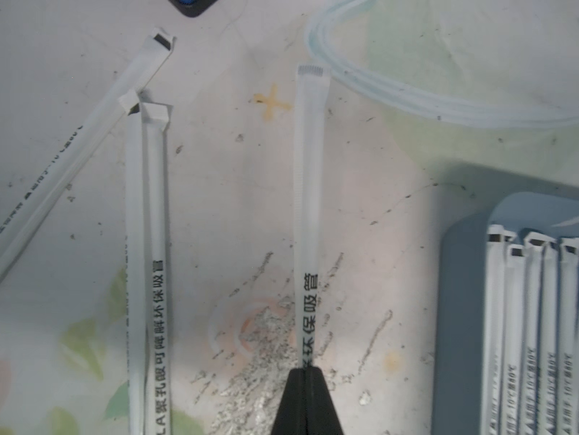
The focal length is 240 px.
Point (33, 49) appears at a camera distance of 15.4 cm.
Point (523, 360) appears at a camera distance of 14.6 cm.
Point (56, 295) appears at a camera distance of 13.6 cm.
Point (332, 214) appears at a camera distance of 15.5 cm.
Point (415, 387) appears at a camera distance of 14.3 cm.
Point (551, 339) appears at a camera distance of 14.8 cm.
